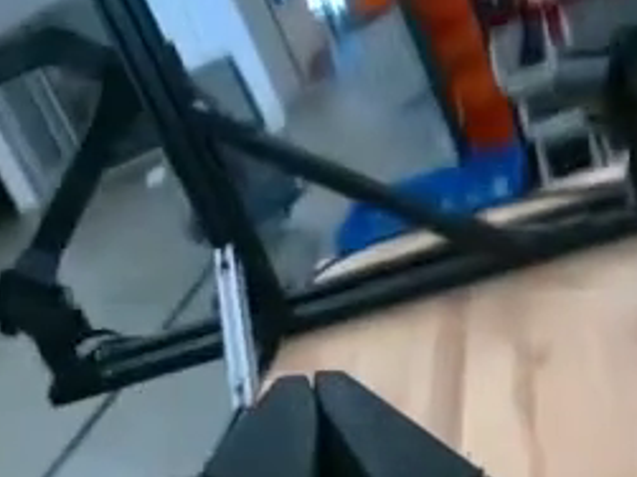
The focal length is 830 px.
The camera's distance to point 44,465 comes out to 287.2 cm.
Between point 272,31 and point 163,234, the one that lies farther from the camera is point 163,234.
In this image, the depth of point 354,463 is roughly 8.1 cm.
